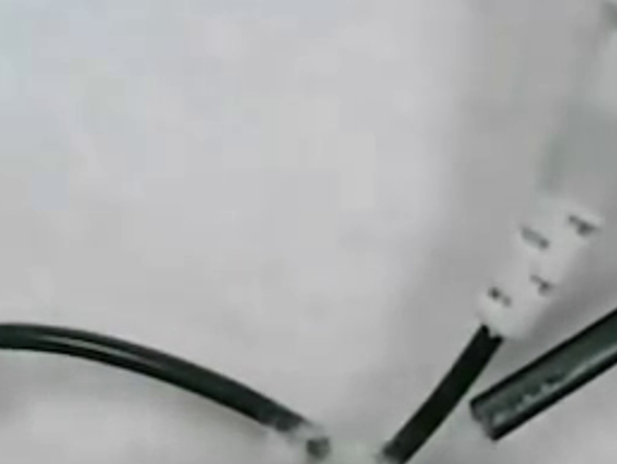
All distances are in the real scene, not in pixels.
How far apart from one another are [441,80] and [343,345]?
0.038m

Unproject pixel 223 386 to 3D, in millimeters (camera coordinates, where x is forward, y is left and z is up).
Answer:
(144, 11, -21)

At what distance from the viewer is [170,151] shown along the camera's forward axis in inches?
5.91

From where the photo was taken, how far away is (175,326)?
14.9cm

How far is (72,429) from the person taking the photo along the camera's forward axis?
0.150 metres

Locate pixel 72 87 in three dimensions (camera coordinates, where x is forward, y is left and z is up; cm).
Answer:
(15.3, 3.2, 2.0)

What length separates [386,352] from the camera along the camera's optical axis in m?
0.145

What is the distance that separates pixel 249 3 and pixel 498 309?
0.053 meters

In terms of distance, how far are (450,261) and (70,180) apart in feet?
0.176

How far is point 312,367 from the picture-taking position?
0.481ft

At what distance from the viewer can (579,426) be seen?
0.138m

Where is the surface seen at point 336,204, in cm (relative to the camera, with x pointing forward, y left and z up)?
(14.6, -0.4, 0.4)

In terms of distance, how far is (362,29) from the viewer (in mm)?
145

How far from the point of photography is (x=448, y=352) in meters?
0.144

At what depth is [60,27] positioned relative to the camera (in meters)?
0.153

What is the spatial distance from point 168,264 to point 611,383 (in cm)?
6.1

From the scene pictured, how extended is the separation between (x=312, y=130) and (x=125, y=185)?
0.027 m
